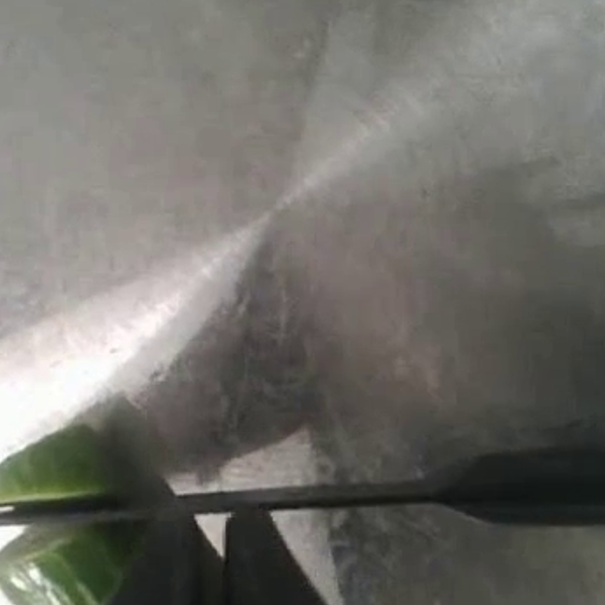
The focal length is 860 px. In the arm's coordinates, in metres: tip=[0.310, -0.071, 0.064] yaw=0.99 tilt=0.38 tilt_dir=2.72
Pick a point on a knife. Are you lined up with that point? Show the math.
Knife: pixel (343, 493)
Spot straight below the gripper: (223, 513)
Offset right in the picture ~ 0.022 m
Offset up in the picture ~ 0.004 m
Picture right, in the arm's axes = (cos(yaw), sin(yaw)) = (cos(0.99), sin(0.99)) = (0.549, 0.836)
Picture up, in the arm's axes = (-sin(yaw), cos(yaw)) = (-0.836, 0.549)
Move = offset right * picture right + offset up * picture up = 0.022 * (0.549, 0.836) + 0.004 * (-0.836, 0.549) = (0.009, 0.021) m
Goal = tip + move = (0.310, -0.071) + (0.009, 0.021) = (0.319, -0.050) m
Length of the move = sqrt(0.009**2 + 0.021**2) = 0.023 m
Lined up (within 0.02 m)? 0.023 >= 0.02, so no
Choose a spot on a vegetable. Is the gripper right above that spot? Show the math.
Vegetable: pixel (48, 471)
Spot straight below the gripper: (223, 513)
Offset right in the picture ~ -0.027 m
Offset up in the picture ~ 0.011 m
Picture right, in the arm's axes = (cos(yaw), sin(yaw)) = (cos(0.99), sin(0.99)) = (0.549, 0.836)
Picture up, in the arm's axes = (-sin(yaw), cos(yaw)) = (-0.836, 0.549)
Move = offset right * picture right + offset up * picture up = -0.027 * (0.549, 0.836) + 0.011 * (-0.836, 0.549) = (-0.024, -0.017) m
Goal = tip + move = (0.310, -0.071) + (-0.024, -0.017) = (0.286, -0.088) m
Length of the move = sqrt((-0.024)**2 + (-0.017)**2) = 0.029 m
Lined up (within 0.02 m)? 0.029 >= 0.02, so no
